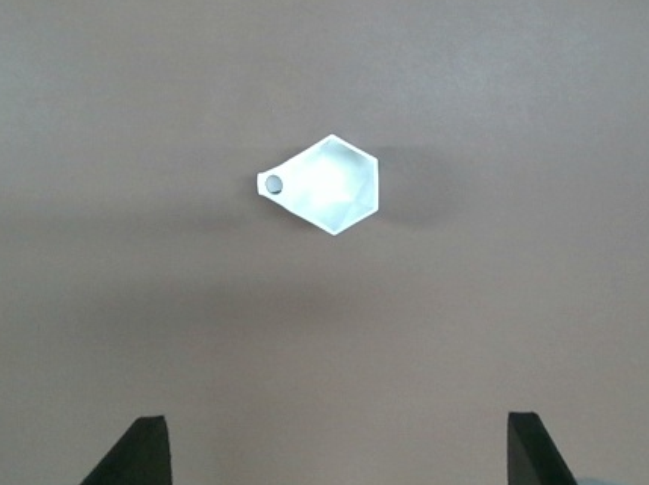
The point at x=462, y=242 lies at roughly 60.8 cm from the camera.
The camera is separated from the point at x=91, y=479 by 12.8 cm.
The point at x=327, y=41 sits 58.2 cm from the camera.
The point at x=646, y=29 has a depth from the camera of 54.4 cm.
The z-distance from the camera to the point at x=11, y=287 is 66.3 cm.
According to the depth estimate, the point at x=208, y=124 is 61.0 cm from the camera.
